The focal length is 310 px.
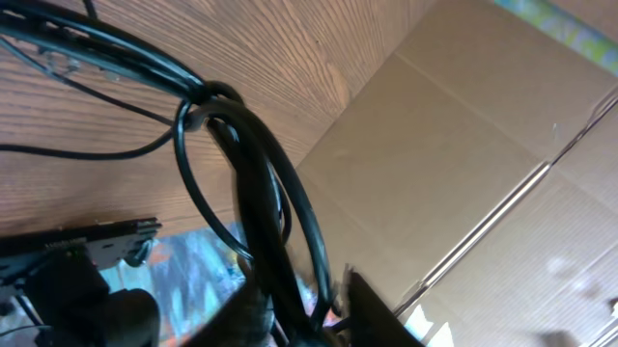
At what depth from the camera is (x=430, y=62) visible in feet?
2.44

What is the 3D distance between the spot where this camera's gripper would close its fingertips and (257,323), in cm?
2.1

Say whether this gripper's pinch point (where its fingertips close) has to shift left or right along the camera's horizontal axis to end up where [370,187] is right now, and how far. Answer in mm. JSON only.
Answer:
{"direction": "right", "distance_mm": 151}

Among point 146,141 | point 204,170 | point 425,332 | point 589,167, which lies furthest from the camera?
point 425,332

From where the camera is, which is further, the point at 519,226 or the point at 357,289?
the point at 519,226

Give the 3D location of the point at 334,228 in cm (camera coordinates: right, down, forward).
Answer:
(6.3, 14.2, 81.0)

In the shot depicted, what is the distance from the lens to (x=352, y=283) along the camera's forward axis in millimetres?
82

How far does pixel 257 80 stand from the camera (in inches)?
17.35

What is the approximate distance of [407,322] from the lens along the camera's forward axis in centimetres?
74.9

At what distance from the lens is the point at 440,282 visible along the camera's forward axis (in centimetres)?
72.7

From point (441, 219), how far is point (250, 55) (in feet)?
1.86

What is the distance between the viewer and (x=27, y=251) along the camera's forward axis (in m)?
0.31

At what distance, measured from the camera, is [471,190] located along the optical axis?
708 mm

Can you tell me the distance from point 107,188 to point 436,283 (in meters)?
0.69

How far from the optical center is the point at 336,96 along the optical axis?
2.318 feet

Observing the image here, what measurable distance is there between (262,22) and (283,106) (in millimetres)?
192

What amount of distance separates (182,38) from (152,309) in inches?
11.16

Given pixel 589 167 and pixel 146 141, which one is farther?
pixel 589 167

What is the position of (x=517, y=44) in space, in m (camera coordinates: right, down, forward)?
(0.456, -0.285, 0.684)

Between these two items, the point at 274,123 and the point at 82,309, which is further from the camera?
the point at 274,123

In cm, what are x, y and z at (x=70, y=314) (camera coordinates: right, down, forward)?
(-22.6, 13.3, 29.2)

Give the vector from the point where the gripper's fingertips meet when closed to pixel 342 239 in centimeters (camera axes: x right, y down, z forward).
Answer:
(8.3, 13.4, 70.8)

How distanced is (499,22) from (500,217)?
43.6cm

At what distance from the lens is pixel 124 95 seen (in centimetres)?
29.8

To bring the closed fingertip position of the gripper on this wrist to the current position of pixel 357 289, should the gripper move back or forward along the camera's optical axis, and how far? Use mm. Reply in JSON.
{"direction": "back", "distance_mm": 17}

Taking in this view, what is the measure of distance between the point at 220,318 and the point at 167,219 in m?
0.51

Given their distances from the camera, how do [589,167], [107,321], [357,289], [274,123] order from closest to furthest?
[357,289] < [107,321] < [274,123] < [589,167]
